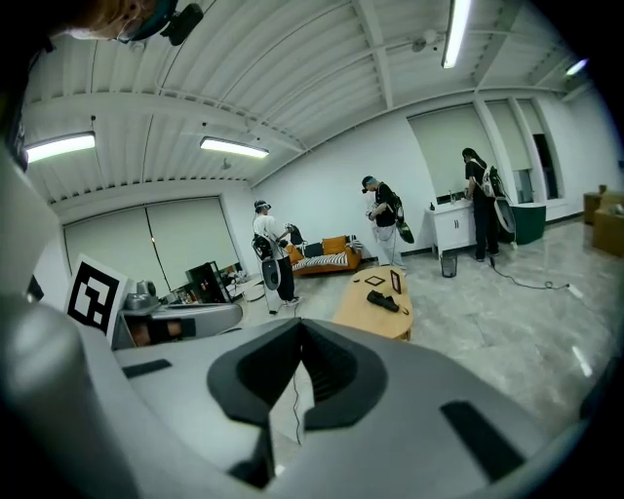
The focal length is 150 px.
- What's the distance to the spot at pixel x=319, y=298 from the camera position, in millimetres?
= 2143
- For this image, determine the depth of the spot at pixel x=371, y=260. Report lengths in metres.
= 2.873
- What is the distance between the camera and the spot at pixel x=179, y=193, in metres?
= 2.345
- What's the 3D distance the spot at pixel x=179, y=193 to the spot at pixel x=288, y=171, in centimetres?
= 244.3
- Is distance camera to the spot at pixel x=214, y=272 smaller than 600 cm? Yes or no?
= Yes
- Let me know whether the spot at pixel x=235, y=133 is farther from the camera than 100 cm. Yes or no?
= Yes
